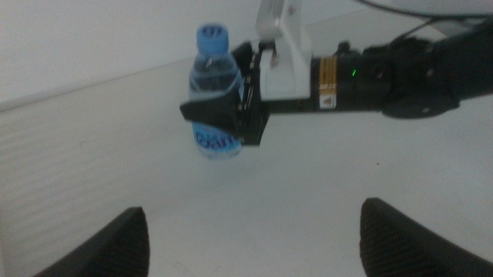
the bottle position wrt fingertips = left: 36 millimeters, then up: 1 millimeter, then forward: 250 millimeters
